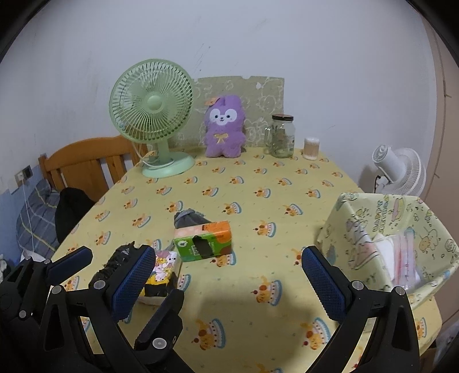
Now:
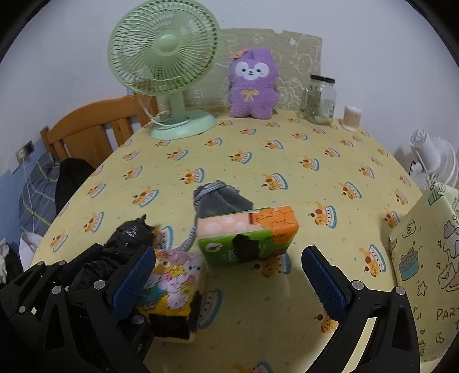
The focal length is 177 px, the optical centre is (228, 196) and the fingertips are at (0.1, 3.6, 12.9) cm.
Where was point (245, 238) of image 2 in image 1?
[199, 238]
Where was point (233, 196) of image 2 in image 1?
[198, 218]
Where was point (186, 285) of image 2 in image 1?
[167, 267]
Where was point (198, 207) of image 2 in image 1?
[176, 225]
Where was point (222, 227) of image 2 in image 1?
[187, 232]
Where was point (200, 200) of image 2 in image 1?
[177, 221]
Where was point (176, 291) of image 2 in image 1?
[161, 271]
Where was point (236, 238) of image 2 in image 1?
[194, 238]
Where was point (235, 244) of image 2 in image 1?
[194, 241]
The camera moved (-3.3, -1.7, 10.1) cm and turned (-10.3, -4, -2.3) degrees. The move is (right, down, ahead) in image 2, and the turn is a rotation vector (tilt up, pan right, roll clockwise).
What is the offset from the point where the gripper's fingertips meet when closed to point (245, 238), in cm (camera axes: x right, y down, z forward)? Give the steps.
Match in image 1: (199, 238)
Lens distortion: small
With the camera's turn undone = (199, 238) rotated by (10.3, 4, 2.3) degrees = (211, 204)
Shift in x = 211 − 245 = -34 px
Pixels from centre = 211 − 228 = -17 px
Depth = (focal length × move right − pixels from centre × move ahead) ÷ shift = (177 × (-3.3) − (-17) × 10.1) ÷ (-34) = (-584.1 − (-171.7)) ÷ (-34) = -412.4 ÷ (-34) = 12.1 cm
Right of the camera = (x − centre x) × depth ÷ focal length = (245 − 228) × 12.1 ÷ 177 = 1.2 cm
Down from the camera = (y − centre y) × depth ÷ focal length = (238 − 196) × 12.1 ÷ 177 = 2.9 cm
From the fingertips = (right, down, depth) − fingertips = (1.2, 2.9, 12.1) − (0.1, 3.6, 12.9) = (1.1, -0.7, -0.8) cm
Between the fingers? yes
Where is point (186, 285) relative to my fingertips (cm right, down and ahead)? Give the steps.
Match in image 1: (167, 267)
Lens distortion: noticeable, but triangulation still works here
With the camera's turn undone = (167, 267) rotated by (10.3, 4, 2.3) degrees = (181, 229)
Shift in y = 229 − 285 = -56 px
Pixels from centre = 229 − 196 = 33 px
Depth = (focal length × move down − pixels from centre × move ahead) ÷ shift = (177 × (-1.7) − 33 × 10.1) ÷ (-56) = (-300.9 − 333.3) ÷ (-56) = -634.2 ÷ (-56) = 11.3 cm
Right of the camera ≈ -3.0 cm
Down from the camera ≈ 6.3 cm
From the fingertips = (right, down, depth) − fingertips = (-3.0, 6.3, 11.3) − (0.1, 3.6, 12.9) = (-3.1, 2.7, -1.6) cm
Between the fingers? no
